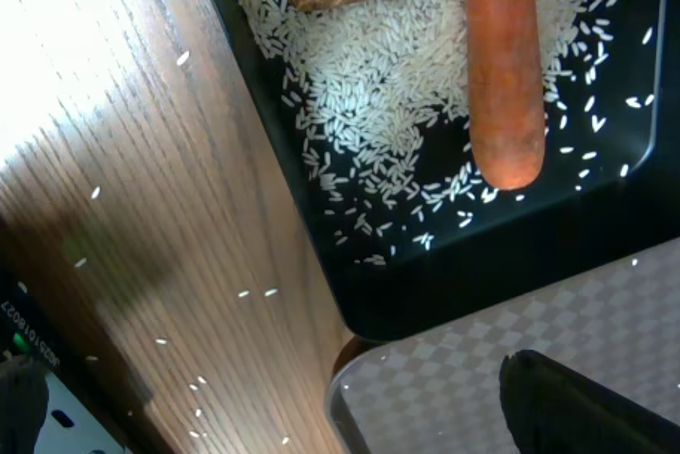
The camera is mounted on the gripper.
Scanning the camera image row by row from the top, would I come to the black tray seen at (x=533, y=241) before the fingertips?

Yes.

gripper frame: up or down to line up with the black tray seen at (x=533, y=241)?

Shift down.

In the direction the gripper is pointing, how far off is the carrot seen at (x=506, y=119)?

Still 5 in.

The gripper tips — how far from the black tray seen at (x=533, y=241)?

It measures 8 in.

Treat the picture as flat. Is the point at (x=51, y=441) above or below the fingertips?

In the picture, the point at (x=51, y=441) is below the fingertips.

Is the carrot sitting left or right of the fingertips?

Right, judging by the image.

